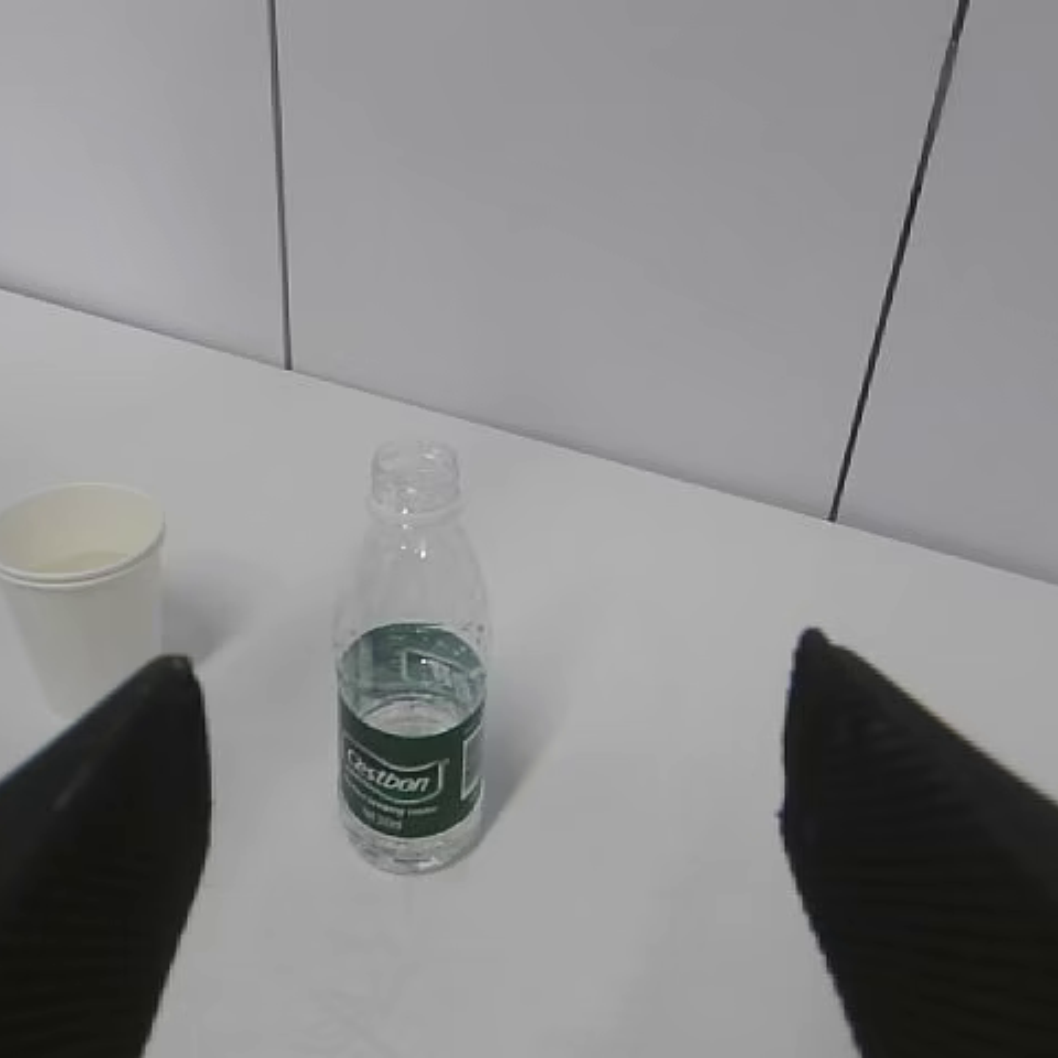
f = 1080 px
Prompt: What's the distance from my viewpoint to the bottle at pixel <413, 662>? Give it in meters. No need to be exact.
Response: 0.39 meters.

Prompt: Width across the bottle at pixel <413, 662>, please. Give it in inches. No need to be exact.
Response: 2 inches.

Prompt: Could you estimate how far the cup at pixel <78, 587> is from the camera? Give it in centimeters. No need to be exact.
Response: 46 centimeters.

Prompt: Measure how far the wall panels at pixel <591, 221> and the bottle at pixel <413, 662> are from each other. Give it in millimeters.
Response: 374 millimeters.

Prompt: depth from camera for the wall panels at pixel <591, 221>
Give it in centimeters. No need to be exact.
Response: 67 centimeters.

